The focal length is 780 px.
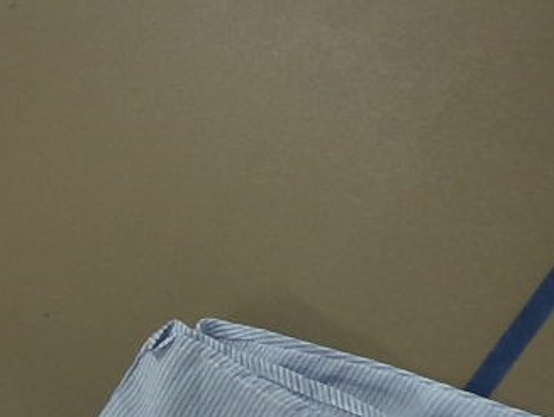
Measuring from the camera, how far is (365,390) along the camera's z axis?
1.015ft

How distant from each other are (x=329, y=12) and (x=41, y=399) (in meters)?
0.224

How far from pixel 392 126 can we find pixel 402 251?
0.182 ft

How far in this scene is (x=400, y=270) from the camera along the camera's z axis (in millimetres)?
319

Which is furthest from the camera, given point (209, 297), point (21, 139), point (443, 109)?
point (21, 139)

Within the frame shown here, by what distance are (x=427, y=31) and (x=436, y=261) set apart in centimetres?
10.3

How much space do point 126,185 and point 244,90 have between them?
0.073 metres

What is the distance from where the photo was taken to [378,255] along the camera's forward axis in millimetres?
325

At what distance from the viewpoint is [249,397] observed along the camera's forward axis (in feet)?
1.063

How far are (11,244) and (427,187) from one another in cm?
21.2

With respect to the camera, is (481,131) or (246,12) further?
(246,12)

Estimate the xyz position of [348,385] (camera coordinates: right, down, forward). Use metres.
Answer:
(0.029, 0.072, 0.313)

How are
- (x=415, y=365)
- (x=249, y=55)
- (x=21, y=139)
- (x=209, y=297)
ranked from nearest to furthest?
(x=415, y=365) < (x=209, y=297) < (x=249, y=55) < (x=21, y=139)

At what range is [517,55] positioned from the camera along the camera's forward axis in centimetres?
32.7

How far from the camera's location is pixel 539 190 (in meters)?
0.306

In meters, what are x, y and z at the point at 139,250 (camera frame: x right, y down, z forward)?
(-0.064, 0.020, 0.372)

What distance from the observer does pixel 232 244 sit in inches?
13.93

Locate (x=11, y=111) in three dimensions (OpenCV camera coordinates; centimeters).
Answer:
(-13.9, -5.0, 42.5)

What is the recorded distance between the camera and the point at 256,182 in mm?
357

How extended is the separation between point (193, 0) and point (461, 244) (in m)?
0.185

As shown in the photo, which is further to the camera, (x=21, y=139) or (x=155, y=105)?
(x=21, y=139)

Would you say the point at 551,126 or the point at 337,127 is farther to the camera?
the point at 337,127

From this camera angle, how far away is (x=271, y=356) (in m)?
0.331
